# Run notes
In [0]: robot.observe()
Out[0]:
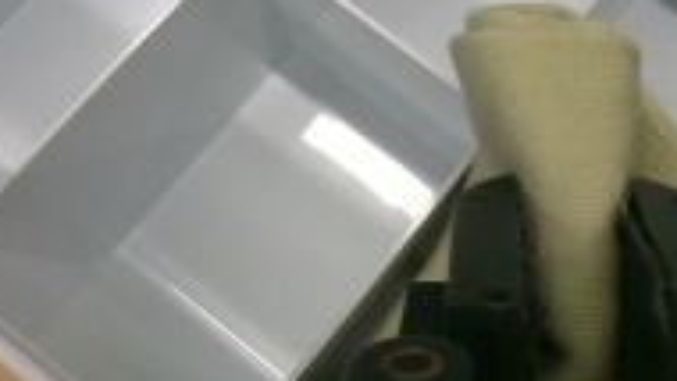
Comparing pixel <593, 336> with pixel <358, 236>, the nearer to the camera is pixel <593, 336>.
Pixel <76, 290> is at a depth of 6.7 inches.
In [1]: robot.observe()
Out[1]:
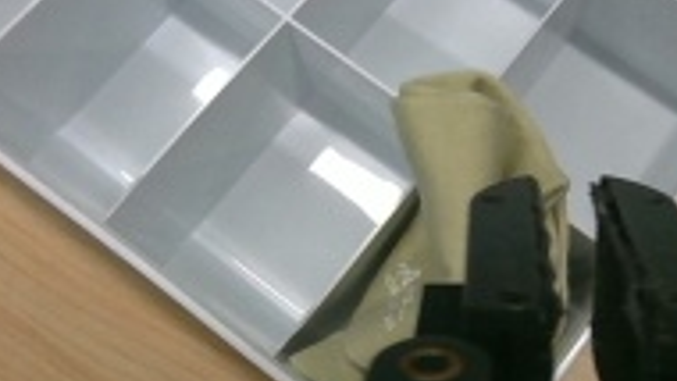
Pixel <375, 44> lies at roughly 11.4 inches from the camera.
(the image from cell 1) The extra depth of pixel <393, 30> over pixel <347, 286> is 2.7 inches.
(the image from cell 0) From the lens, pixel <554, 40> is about 3.8 inches away.
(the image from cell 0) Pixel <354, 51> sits 6.7 inches from the camera.
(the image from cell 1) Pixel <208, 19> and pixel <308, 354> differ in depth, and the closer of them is pixel <308, 354>.
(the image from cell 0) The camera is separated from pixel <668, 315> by 2.9 inches.
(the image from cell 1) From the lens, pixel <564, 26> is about 10.2 inches away.
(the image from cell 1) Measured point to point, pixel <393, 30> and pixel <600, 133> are 3.4 inches apart.
